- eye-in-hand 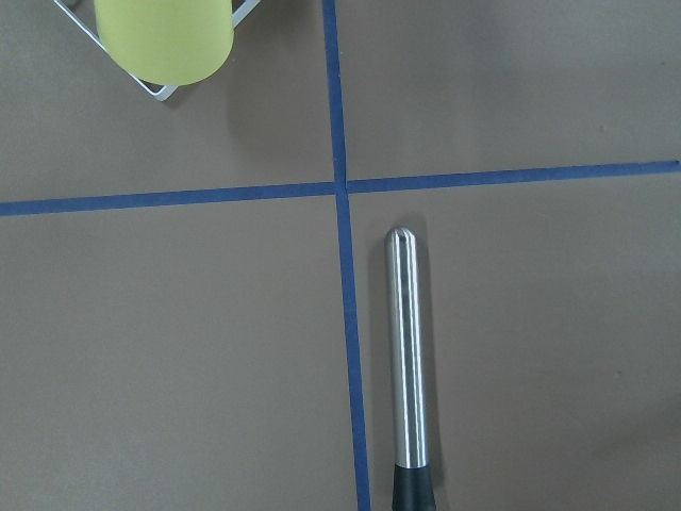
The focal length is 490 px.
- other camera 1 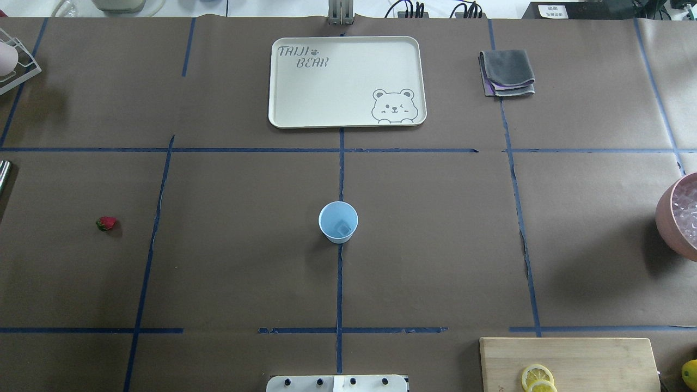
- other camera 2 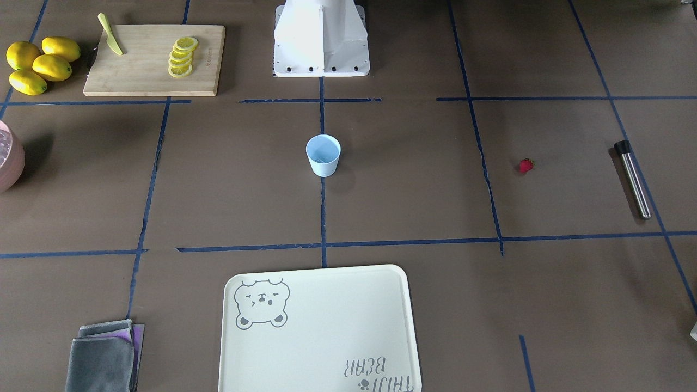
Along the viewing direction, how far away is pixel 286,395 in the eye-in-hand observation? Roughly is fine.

approx. 37 cm

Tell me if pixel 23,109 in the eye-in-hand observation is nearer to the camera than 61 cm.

yes

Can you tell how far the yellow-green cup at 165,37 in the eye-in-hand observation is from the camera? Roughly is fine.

approx. 27 cm

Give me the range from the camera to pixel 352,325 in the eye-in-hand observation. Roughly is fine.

approx. 38 cm

